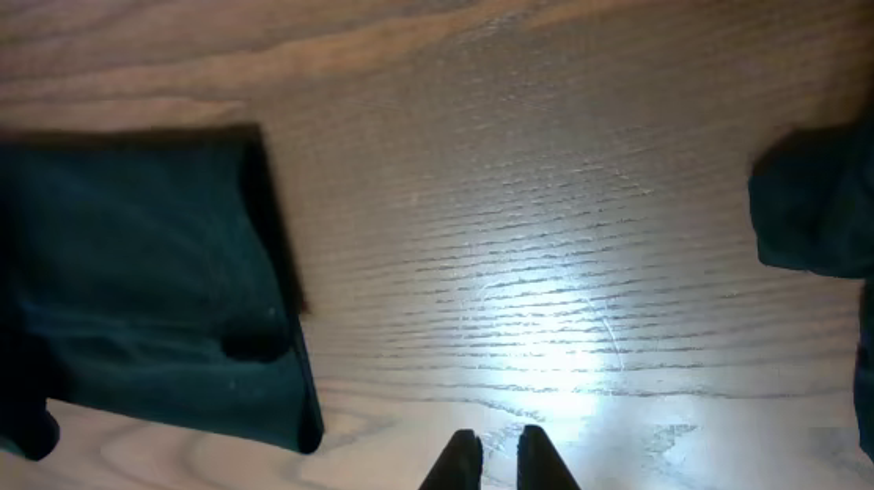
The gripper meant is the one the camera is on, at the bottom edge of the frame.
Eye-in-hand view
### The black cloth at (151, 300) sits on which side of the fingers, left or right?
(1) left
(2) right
(1) left

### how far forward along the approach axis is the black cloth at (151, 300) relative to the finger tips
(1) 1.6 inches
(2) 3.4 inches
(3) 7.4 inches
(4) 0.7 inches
(3) 7.4 inches

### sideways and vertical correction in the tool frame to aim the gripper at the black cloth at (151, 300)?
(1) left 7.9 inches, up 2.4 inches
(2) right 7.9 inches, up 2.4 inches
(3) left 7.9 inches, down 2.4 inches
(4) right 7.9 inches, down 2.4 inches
(3) left 7.9 inches, down 2.4 inches

